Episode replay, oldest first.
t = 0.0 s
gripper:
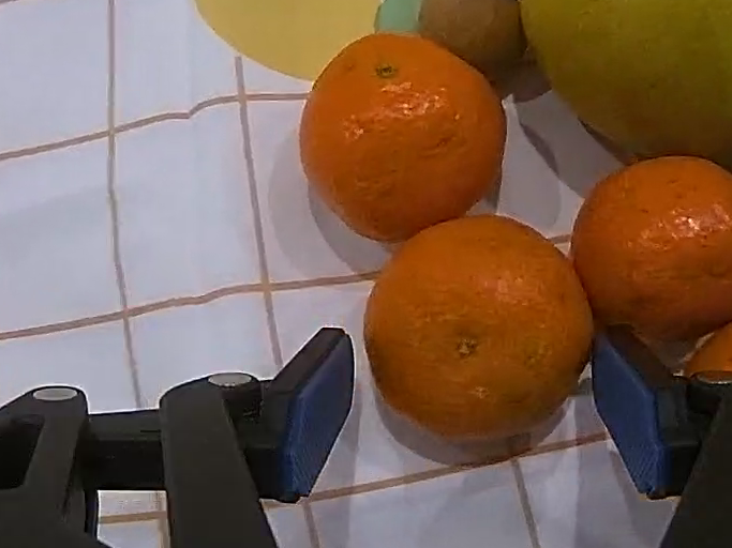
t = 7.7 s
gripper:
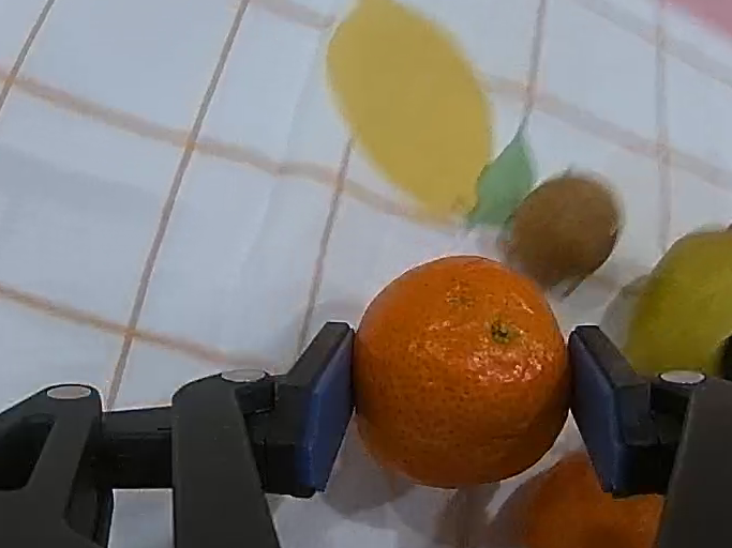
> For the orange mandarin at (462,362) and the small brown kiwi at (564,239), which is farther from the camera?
Between the orange mandarin at (462,362) and the small brown kiwi at (564,239), the more distant from the lens is the small brown kiwi.
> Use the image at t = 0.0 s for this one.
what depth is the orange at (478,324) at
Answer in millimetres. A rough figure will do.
The z-distance from the camera to the orange at (478,324) is 146 mm.
